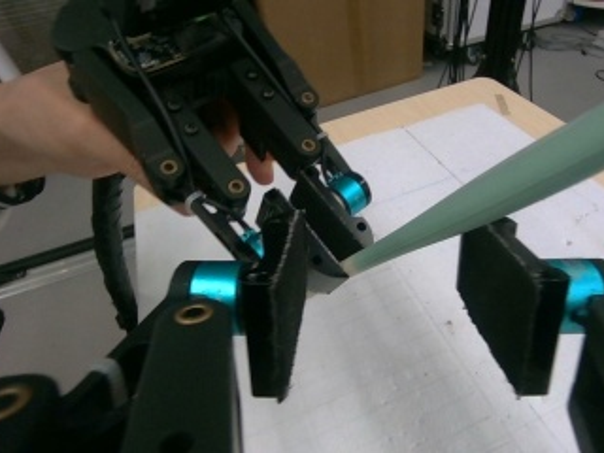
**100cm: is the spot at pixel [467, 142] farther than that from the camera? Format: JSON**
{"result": false}

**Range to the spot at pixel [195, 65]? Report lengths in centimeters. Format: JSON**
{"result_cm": 15.9}

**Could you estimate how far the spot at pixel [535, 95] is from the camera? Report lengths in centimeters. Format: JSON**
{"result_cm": 175.9}

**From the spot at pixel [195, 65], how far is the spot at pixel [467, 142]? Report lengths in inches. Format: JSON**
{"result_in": 17.5}

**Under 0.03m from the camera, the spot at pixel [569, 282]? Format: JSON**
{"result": false}

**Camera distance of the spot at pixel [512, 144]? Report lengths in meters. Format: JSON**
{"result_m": 0.501}

